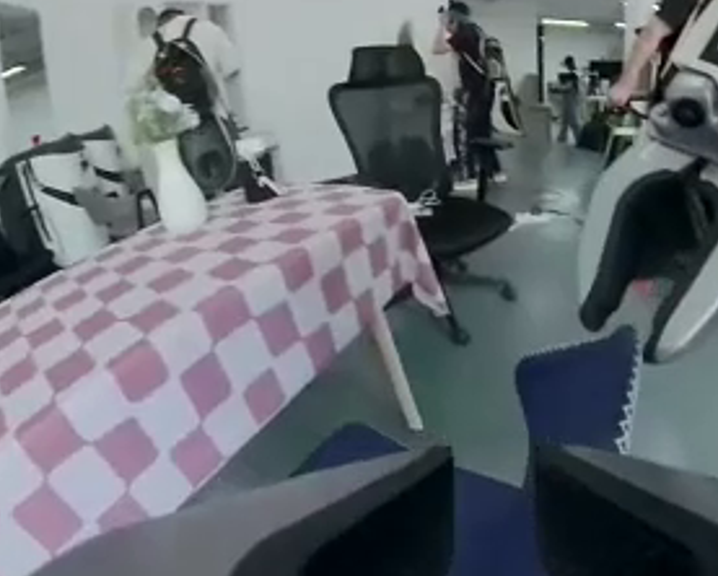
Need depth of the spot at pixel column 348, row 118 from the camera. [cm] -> I'd say 156.3 centimeters.
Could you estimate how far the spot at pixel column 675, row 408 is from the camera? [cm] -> 93.4 centimeters.
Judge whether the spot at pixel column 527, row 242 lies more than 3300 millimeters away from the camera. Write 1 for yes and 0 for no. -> 0
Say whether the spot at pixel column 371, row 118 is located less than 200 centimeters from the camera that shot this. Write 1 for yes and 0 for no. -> 1
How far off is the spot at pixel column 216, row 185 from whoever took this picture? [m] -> It's about 0.948 meters away.
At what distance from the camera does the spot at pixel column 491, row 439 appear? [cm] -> It's roughly 111.3 centimeters from the lens.
